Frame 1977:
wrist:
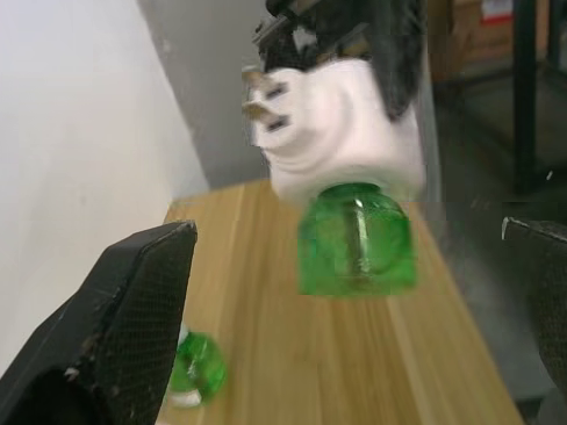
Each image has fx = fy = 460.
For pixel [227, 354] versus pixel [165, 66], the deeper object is pixel [165, 66].
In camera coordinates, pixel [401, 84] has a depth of 5.2 inches.
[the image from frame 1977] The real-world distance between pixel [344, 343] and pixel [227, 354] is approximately 3.6 inches.
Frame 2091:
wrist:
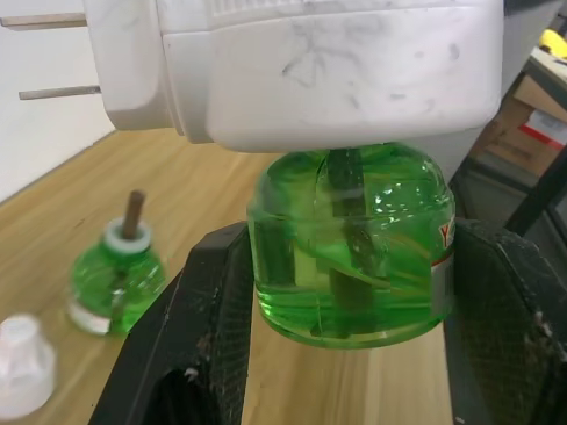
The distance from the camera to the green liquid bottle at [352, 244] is 3.2 inches.
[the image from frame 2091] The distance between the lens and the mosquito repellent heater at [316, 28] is 2.3 inches.
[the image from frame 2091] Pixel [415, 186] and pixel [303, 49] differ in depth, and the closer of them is pixel [303, 49].
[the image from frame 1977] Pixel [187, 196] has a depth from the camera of 27.5 inches.
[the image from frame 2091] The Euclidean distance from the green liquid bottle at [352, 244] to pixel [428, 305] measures 0.8 inches.
